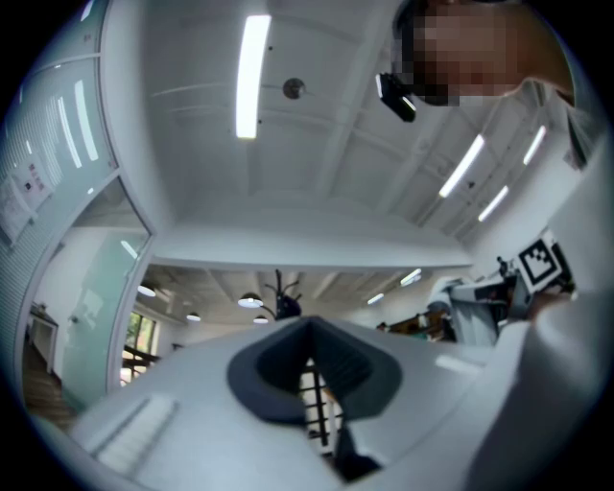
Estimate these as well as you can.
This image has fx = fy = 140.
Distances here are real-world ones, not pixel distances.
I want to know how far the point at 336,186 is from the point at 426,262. approximately 249 cm
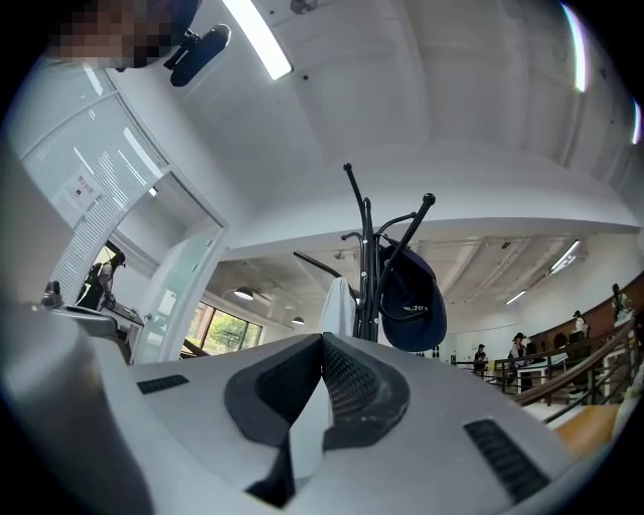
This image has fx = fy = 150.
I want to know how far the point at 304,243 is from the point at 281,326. approximately 572 cm
